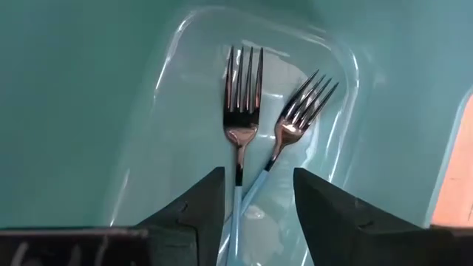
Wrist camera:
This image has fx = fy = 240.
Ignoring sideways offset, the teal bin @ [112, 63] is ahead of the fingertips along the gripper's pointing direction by 5.6cm.
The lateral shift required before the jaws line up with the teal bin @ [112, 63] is 8.8cm to the left.
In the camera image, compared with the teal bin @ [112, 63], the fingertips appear lower.
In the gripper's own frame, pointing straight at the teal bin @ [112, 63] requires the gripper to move up.
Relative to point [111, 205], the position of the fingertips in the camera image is higher.
